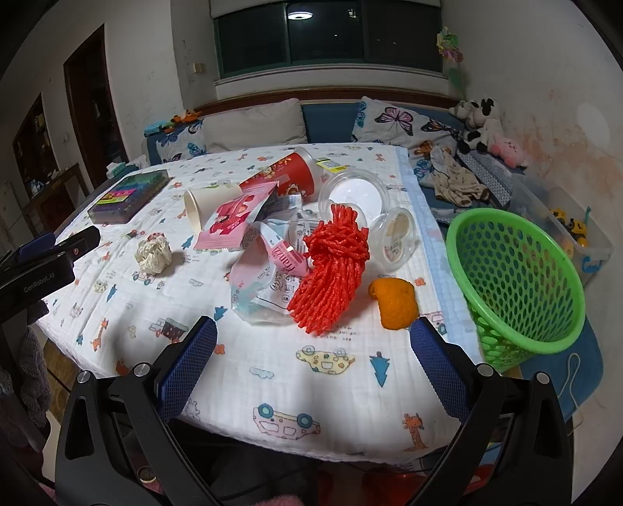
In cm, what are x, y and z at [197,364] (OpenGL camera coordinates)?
(-4.8, -4.7, -8.3)

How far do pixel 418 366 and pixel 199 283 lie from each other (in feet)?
0.847

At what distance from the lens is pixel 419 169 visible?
105.0cm

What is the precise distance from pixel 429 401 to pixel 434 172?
1110 millimetres

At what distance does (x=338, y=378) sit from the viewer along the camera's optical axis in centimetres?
18.1

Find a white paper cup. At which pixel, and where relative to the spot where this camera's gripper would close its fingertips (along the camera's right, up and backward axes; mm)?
[207, 202], offset (-153, 107, -187)

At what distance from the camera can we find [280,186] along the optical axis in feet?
1.140

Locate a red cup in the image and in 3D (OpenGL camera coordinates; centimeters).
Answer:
(290,172), at (-3.4, 11.8, -34.7)

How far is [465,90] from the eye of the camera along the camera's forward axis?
119.7 centimetres

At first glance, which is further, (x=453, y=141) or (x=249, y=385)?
(x=453, y=141)

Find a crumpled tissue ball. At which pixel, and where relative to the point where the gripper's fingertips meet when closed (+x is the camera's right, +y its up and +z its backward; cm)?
[153, 255], offset (-20.8, 3.1, -13.3)

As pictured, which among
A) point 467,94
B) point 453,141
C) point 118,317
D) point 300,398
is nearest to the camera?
point 300,398

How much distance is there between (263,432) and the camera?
0.147m

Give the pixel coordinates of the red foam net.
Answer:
[332,265]

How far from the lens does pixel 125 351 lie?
19.5 cm

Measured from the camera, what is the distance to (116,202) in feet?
1.394

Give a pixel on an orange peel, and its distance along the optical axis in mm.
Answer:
(393, 301), 206 mm

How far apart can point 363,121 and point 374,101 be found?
0.145 m

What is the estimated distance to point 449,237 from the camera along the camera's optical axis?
28.6 cm

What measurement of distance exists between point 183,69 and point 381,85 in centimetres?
157.7

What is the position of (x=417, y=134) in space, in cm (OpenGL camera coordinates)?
(55.0, 61.6, -107.8)

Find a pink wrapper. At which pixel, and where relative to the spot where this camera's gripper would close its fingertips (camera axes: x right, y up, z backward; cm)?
(229, 222), offset (-8.8, 6.7, -10.8)

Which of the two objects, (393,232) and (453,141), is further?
(453,141)
